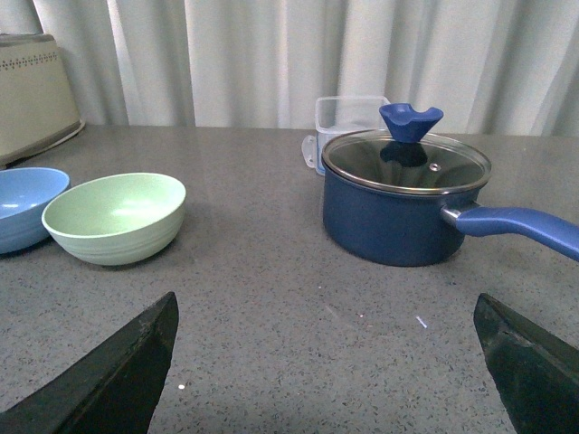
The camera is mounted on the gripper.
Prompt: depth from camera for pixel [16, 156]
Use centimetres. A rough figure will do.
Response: About 60 cm.

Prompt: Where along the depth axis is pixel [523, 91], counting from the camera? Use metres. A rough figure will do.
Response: Looks like 0.72 m.

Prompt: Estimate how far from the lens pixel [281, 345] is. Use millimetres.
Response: Looks like 280 mm.

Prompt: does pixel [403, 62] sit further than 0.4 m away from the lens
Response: yep

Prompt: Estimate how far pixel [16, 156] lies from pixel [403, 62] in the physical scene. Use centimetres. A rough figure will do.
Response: Around 72 cm.

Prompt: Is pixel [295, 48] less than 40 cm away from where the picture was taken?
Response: nope

